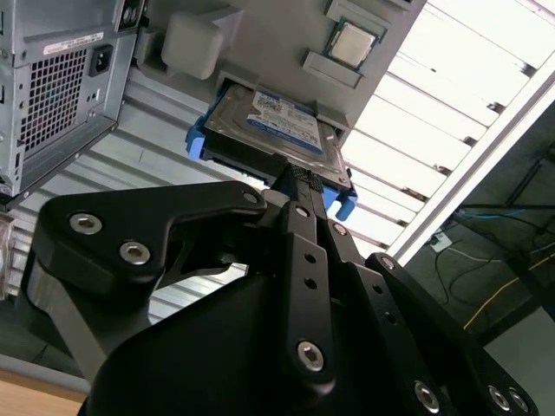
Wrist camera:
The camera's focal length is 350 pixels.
Q: Under 11 cm from the camera, the disk seen at [270, 124]? Write 1 for yes and 0 for no.
A: 0
Q: Depth of the point at [106, 248] from the viewer? [centimetres] Reply in plain English.
A: Roughly 7.0 cm.
Q: The point at [63, 403] — depth? [centimetres] Reply in plain English.
A: Maybe 160.2 cm.
